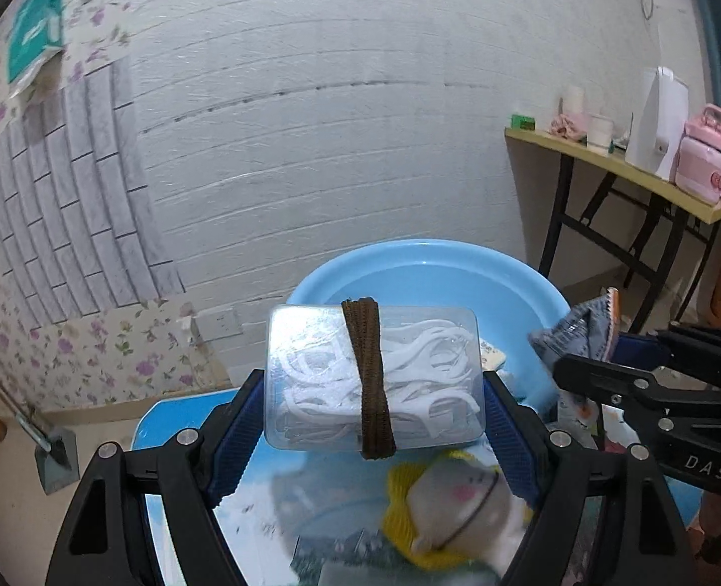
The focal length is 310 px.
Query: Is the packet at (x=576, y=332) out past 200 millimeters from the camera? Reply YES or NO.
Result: NO
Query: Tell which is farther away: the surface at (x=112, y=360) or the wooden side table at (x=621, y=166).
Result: the surface at (x=112, y=360)
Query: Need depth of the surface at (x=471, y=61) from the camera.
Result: approximately 547 millimeters
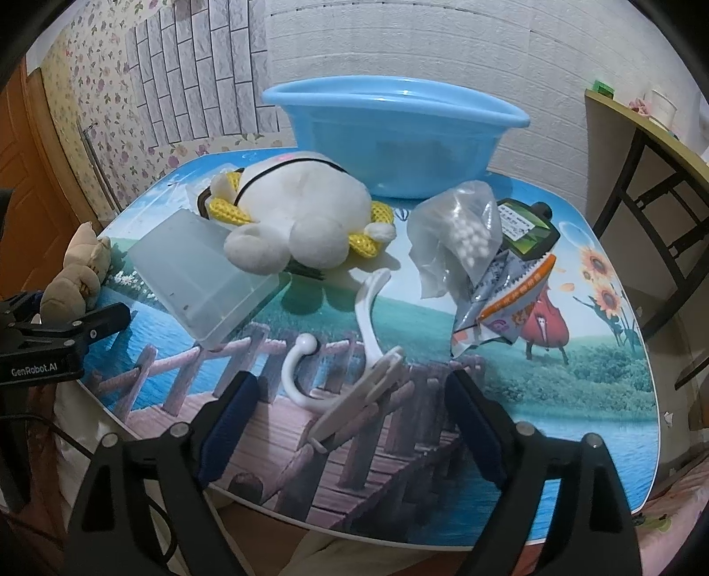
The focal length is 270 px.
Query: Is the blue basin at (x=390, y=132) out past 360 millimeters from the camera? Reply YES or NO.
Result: NO
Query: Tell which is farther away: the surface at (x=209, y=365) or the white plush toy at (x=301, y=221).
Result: the surface at (x=209, y=365)
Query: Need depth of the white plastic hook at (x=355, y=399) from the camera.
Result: approximately 111 millimeters
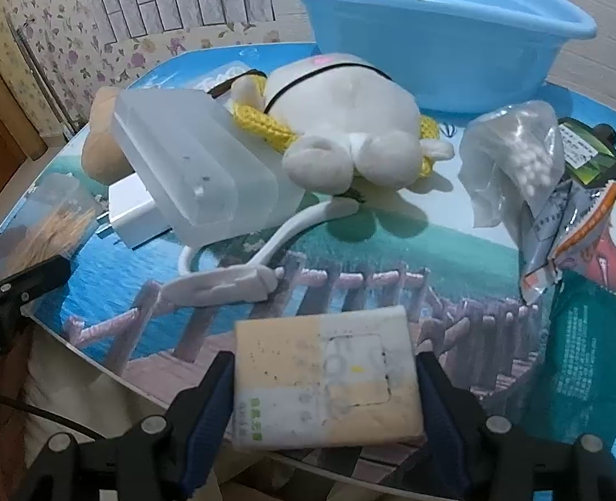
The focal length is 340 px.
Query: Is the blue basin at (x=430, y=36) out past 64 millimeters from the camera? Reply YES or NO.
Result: YES
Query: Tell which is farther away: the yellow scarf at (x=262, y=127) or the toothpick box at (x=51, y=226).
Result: the toothpick box
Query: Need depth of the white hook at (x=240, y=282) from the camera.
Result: approximately 134 millimeters
